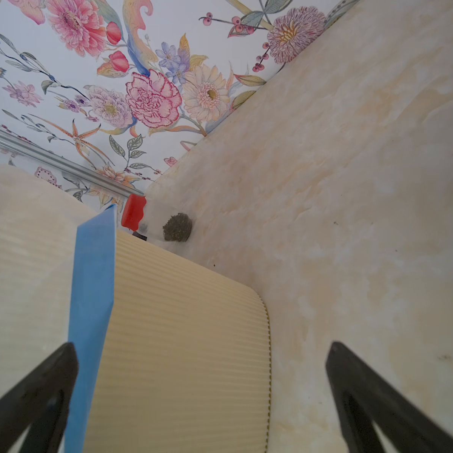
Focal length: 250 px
A vertical line starts at the photo's centre and slides sideways. To reach a side edge without ever crossing the lid, which way should it slide, left or right?
Answer: Right
Suppose the picture is rotated 360 degrees. Which side of the gripper would the lid then be on, right or left?
Answer: Left
